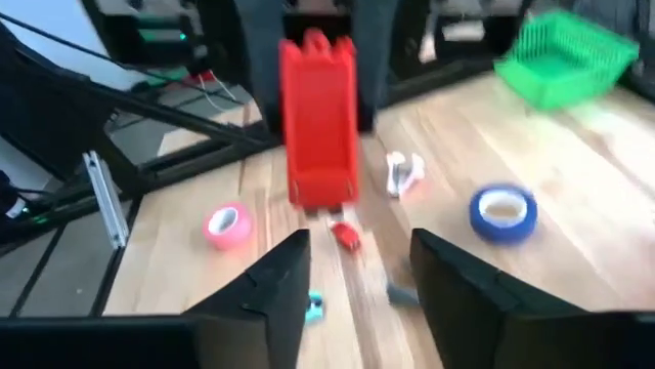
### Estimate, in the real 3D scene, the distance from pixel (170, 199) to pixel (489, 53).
approximately 0.527 m

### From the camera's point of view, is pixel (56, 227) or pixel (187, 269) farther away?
pixel (56, 227)

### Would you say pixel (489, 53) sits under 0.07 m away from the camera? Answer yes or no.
no

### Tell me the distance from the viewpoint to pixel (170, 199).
approximately 0.548 m

